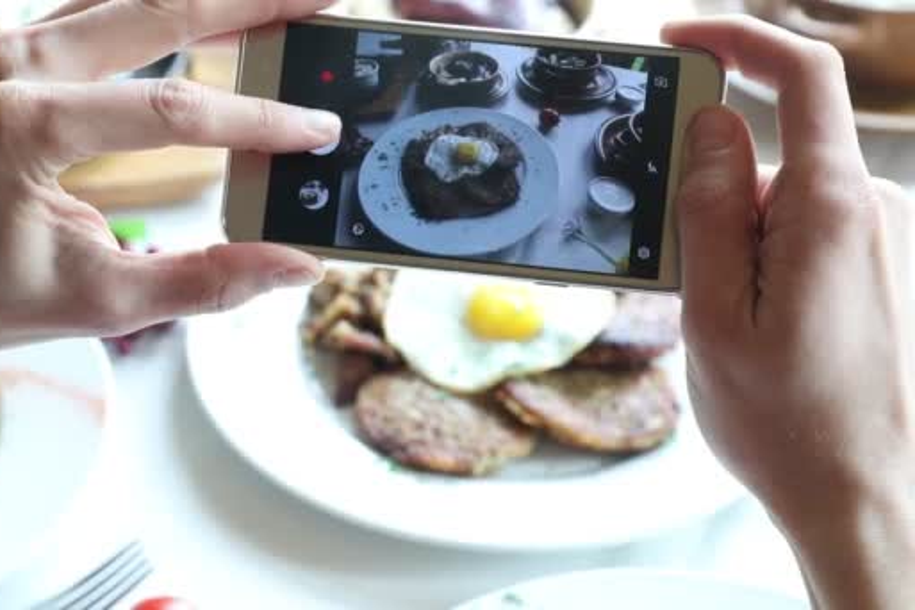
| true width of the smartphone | 88 mm |
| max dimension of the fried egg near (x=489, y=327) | 103 mm |
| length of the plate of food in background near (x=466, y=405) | 243 mm |
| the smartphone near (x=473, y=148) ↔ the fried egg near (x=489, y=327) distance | 179 mm |
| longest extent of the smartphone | 162 mm |
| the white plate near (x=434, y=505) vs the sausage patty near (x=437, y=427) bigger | the white plate |
